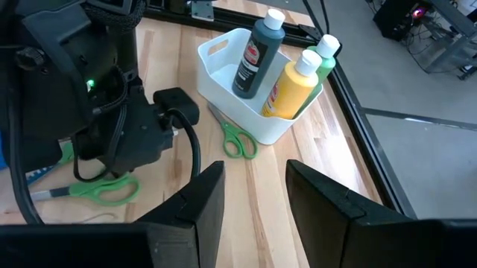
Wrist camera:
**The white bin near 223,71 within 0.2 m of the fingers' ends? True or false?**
False.

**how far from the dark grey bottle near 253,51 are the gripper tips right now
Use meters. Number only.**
0.310

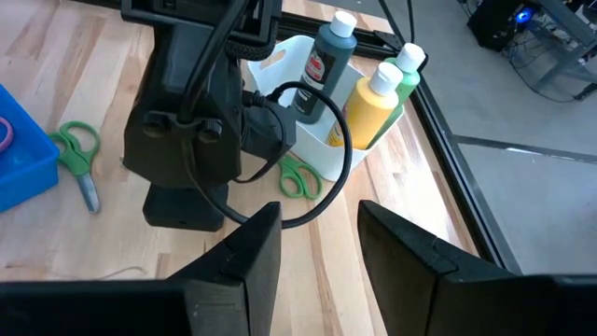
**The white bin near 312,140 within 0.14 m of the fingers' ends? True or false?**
False.

